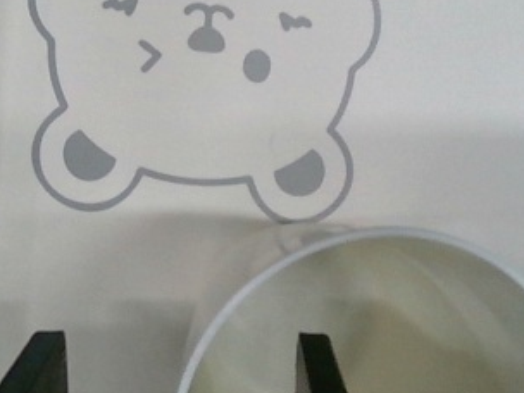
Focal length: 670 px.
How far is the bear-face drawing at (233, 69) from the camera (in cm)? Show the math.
True span ≈ 9.1 cm
Endpoints: (45, 49), (352, 82)
Apparent span = √((352 − 45)² + (82 − 49)²) = 309 px
Depth = focal length × true span ÷ apparent span = 670 × 9.1 ÷ 309 = 19.7 cm
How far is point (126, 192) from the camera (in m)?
0.194
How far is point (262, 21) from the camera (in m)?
0.199
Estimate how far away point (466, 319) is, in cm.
18.6
